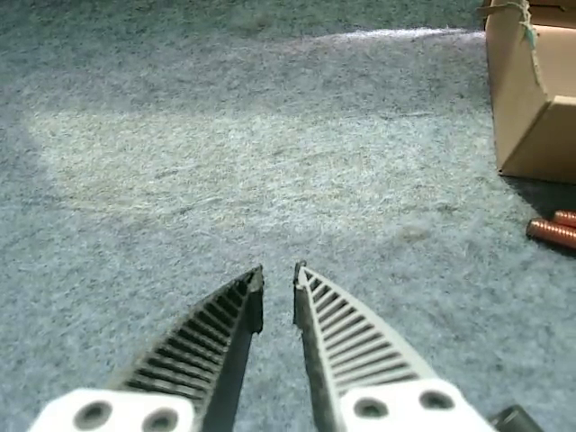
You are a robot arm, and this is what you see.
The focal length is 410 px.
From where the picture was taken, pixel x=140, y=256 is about 8 in away.
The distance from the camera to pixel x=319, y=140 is 9 in.
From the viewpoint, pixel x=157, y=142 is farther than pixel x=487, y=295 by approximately 2 in.
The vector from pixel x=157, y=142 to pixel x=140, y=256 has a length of 3 in.
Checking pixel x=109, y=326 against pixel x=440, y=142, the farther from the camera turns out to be pixel x=440, y=142.
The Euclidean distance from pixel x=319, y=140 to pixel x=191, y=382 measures 7 in.
